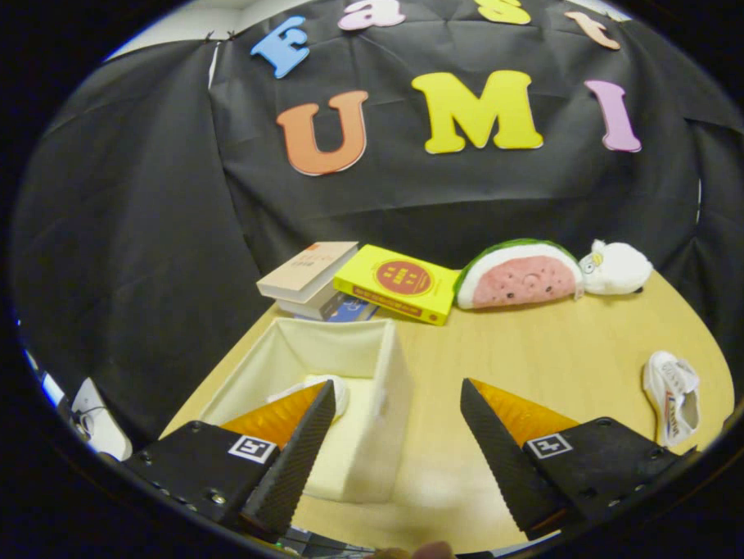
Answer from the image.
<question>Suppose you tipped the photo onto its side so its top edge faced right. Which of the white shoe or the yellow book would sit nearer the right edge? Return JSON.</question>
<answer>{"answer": "the yellow book"}</answer>
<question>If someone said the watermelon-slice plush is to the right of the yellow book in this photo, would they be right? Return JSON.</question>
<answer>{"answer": "yes"}</answer>
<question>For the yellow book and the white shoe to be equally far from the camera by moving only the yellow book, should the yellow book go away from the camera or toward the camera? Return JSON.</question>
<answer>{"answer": "toward the camera"}</answer>
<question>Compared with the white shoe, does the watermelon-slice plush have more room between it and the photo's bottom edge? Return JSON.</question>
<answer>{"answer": "yes"}</answer>
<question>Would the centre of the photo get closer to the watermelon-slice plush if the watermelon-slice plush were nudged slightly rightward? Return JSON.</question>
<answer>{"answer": "no"}</answer>
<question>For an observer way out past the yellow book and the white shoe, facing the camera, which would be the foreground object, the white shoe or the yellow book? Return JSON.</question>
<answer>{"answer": "the yellow book"}</answer>
